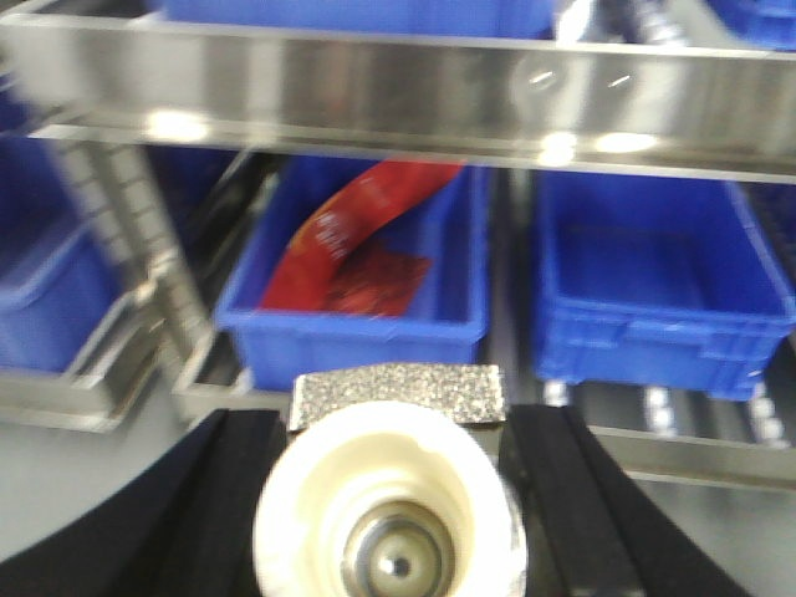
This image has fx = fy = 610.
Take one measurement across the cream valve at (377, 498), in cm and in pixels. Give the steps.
Actual size ≈ 3.9 cm
Edges: (260, 498), (510, 498)
Size in the image = 510 - 260 = 250 px
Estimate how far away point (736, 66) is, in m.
0.45
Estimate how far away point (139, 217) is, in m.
0.78
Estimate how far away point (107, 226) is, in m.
0.78
